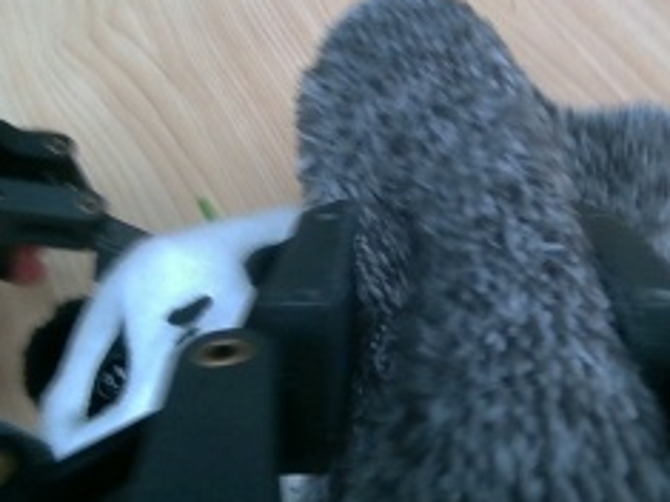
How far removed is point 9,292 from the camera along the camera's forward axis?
274 millimetres

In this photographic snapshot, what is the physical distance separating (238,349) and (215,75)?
0.24 metres

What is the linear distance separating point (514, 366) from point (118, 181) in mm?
244

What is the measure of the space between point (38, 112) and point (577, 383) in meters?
0.30

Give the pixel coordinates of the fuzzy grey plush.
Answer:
(471, 300)

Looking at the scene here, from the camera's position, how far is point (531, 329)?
2.93 inches

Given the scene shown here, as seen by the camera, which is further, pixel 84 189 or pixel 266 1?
pixel 266 1

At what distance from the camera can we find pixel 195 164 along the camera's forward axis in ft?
0.90

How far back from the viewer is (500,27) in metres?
0.26

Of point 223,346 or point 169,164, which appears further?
point 169,164

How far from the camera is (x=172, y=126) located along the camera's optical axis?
286mm

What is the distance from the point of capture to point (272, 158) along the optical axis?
0.877ft

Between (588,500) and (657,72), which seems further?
(657,72)

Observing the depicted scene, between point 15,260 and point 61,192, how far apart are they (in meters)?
0.03

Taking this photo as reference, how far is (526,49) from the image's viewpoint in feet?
0.84

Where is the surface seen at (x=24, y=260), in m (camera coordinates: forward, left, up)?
(0.207, 0.097, -0.003)

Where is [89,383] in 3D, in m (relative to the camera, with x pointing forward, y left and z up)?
(0.151, 0.056, -0.030)

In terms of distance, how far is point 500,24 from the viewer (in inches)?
10.44
